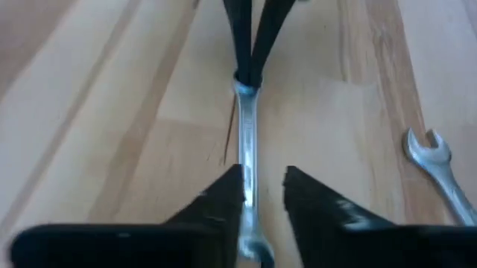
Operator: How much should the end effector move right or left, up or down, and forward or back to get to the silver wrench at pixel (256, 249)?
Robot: 0.3 cm left / 3.9 cm down / 0.5 cm back.
